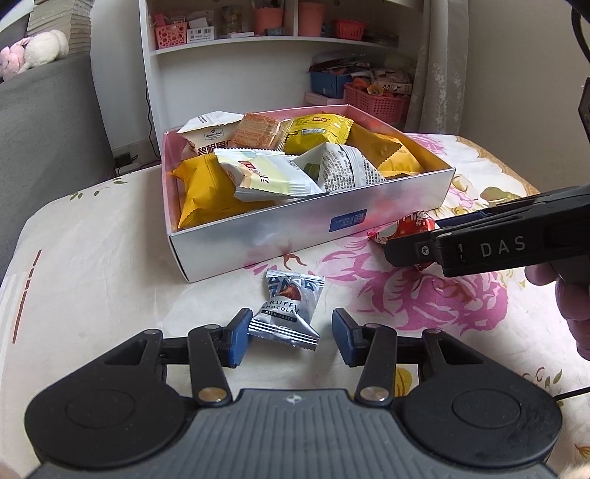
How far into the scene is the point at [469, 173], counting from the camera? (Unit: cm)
Roughly 31.7 cm from the viewpoint.
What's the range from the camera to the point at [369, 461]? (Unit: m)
The depth is 0.039 m.
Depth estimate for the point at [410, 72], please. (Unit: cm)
Roughly 78.4 cm.
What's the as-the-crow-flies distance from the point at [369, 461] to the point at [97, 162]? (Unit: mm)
About 970 mm.
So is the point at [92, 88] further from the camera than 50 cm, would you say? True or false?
true
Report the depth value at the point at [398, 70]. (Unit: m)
Maybe 0.803 m.
